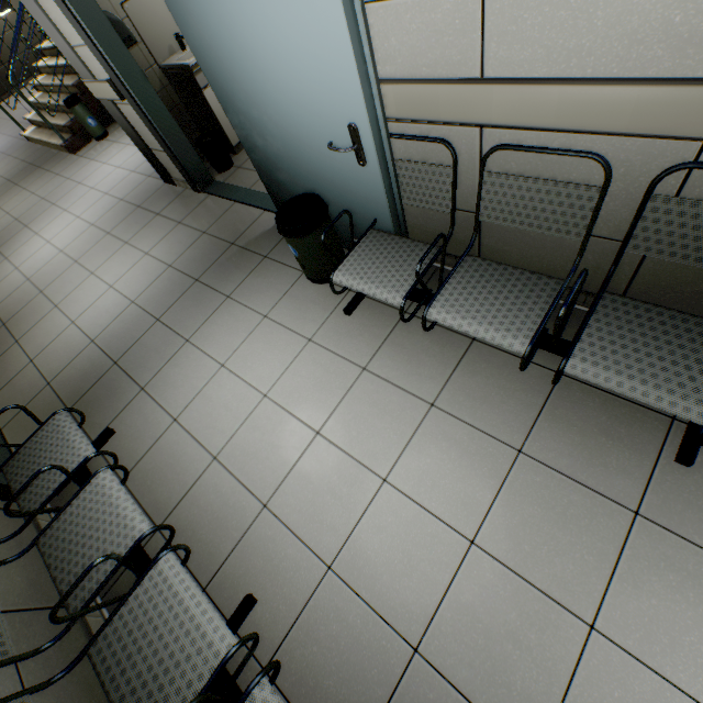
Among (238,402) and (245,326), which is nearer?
(238,402)

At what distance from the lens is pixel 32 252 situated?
467 centimetres

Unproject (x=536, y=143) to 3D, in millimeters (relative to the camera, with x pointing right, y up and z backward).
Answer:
(815, 917, -1548)

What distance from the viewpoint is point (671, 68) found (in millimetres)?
1129

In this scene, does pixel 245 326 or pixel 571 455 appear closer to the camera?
pixel 571 455

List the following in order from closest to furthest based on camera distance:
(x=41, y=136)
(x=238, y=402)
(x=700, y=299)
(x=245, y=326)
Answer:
(x=700, y=299) → (x=238, y=402) → (x=245, y=326) → (x=41, y=136)

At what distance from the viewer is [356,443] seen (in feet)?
6.71

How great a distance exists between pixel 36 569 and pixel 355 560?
1798 millimetres

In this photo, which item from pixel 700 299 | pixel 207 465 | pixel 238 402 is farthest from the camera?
pixel 238 402

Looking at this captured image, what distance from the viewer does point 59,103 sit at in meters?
6.33

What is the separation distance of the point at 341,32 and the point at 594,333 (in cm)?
164

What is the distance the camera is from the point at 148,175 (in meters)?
4.88

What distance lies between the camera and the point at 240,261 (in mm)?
3262

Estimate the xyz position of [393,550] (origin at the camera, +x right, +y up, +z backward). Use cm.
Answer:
(21, -97, -171)

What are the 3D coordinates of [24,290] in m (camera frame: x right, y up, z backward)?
(-3.88, 0.72, -4.18)

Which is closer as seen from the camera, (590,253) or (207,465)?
(590,253)

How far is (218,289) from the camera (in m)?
3.15

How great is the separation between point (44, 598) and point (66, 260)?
388 centimetres

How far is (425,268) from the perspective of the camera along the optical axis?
6.40 feet

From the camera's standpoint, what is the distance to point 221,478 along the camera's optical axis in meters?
2.18

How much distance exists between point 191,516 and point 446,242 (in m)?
2.15

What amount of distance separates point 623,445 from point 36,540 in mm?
2915

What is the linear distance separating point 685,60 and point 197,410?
289cm
